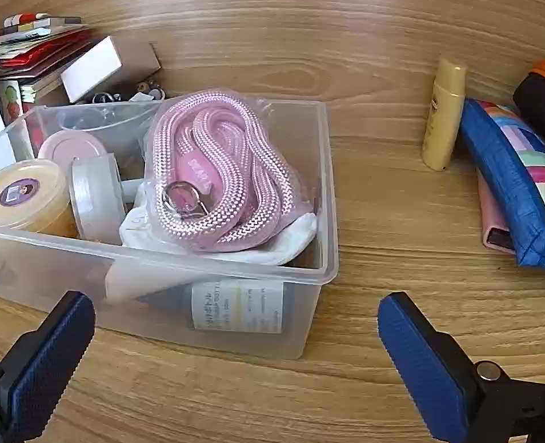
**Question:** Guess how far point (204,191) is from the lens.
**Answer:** 16.6 centimetres or so.

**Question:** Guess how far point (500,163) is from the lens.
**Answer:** 21.4 centimetres or so.

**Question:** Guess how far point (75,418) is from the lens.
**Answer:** 13.7 centimetres or so.

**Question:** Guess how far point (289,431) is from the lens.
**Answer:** 14.3 centimetres or so.

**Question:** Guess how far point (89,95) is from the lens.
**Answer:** 28.2 centimetres or so.

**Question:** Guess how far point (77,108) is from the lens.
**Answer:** 25.3 centimetres or so.

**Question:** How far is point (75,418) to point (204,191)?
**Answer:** Roughly 13.5 centimetres in a straight line.

